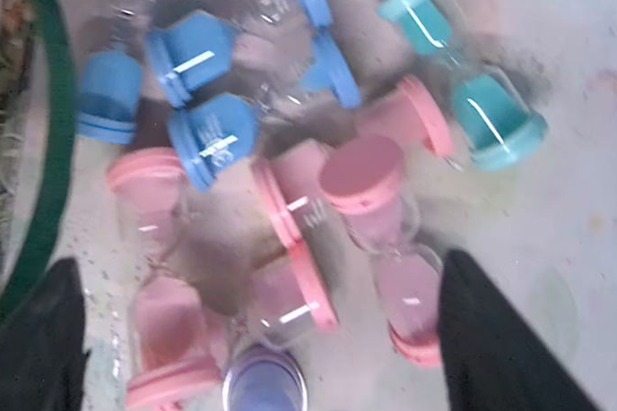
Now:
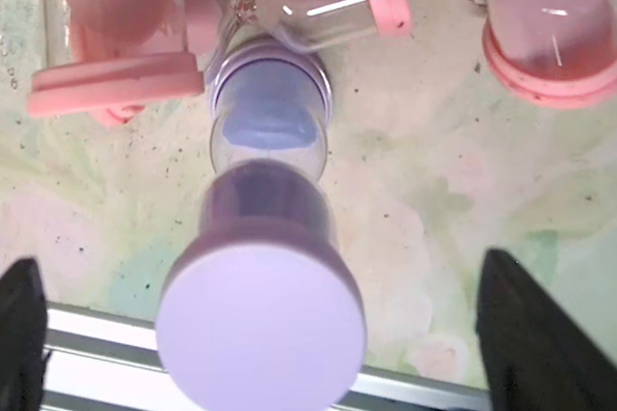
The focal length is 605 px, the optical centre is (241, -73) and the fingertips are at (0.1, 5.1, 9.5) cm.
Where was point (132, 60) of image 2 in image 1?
[178, 364]
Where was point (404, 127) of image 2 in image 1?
[357, 404]
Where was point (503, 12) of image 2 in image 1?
[389, 306]
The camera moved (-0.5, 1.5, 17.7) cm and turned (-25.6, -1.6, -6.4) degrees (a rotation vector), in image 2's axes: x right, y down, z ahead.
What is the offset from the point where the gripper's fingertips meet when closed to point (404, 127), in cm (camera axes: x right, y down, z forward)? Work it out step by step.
Match in image 1: (357, 404)
Lens distortion: small, but non-square pixels can throw off triangulation
Depth by eye ≈ 22.0 cm
Right of the camera ≈ 5.9 cm
Down from the camera ≈ 6.8 cm
From the fingertips = (right, down, depth) - fingertips = (5.9, 6.8, 22.0) - (0.1, 5.1, 9.5) = (5.8, 1.7, 12.5) cm
Between the fingers? no
